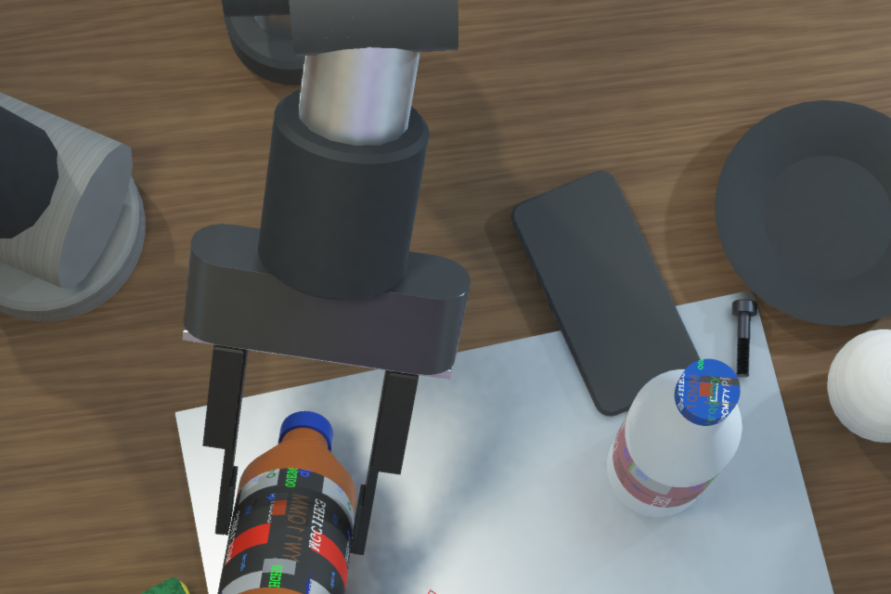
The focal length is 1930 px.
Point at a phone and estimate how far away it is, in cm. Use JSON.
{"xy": [602, 289], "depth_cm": 117.8}
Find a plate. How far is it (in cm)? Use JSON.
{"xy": [812, 212], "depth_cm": 119.6}
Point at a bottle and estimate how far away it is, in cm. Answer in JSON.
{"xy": [676, 438], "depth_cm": 98.7}
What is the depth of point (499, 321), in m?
1.183
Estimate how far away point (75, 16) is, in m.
1.232
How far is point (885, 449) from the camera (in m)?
1.165
